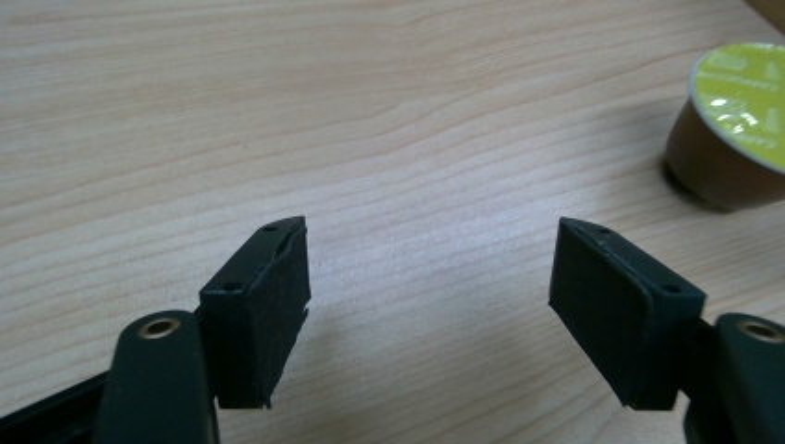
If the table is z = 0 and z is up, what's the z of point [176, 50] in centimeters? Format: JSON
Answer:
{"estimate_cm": 0.0}
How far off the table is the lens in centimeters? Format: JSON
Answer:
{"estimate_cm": 11.8}
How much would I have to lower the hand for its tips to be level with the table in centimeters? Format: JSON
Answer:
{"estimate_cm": 1.5}
